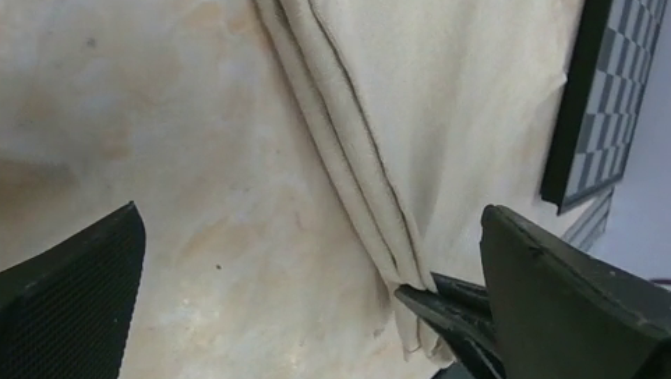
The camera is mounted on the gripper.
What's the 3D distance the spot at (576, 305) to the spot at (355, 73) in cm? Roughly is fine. 14 centimeters
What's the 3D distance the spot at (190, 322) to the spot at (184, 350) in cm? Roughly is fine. 1 centimeter
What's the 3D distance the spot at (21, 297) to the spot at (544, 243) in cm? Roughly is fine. 9 centimeters
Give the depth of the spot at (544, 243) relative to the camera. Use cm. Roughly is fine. 12 centimeters
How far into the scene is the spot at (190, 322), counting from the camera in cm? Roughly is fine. 20 centimeters
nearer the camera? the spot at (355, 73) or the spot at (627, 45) the spot at (355, 73)
